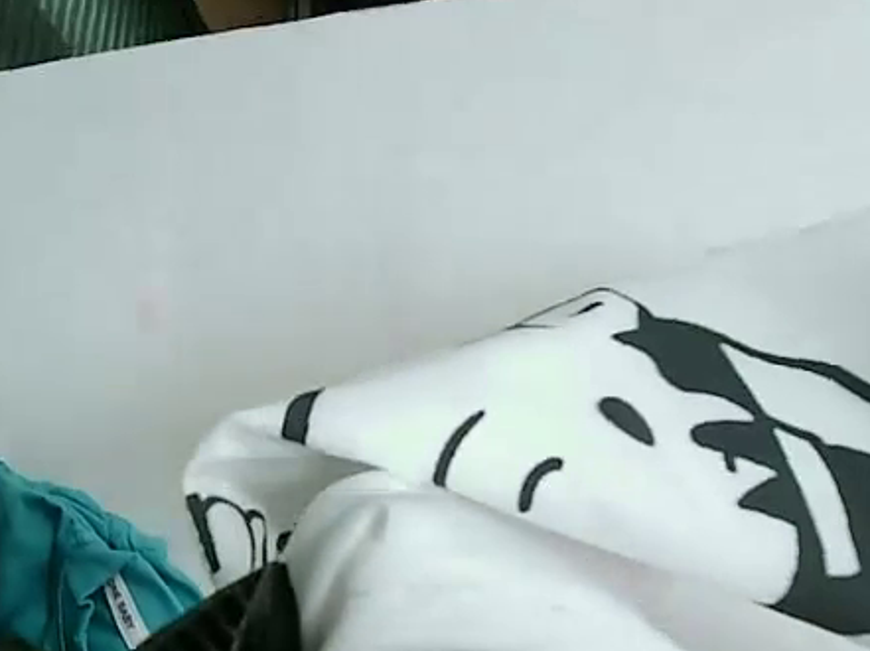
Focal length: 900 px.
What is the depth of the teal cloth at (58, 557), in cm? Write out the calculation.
Physical span ≈ 6.3 cm
Endpoints: (25, 640), (84, 494)
Span in pixels = sqrt((84 - 25)^2 + (640 - 494)^2) = 157 px
Distance from the camera = focal length * physical span / span in pixels = 900 * 6.3 / 157 = 36.1 cm
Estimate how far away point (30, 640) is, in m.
0.36
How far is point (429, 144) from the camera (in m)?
0.40
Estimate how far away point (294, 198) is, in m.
0.41
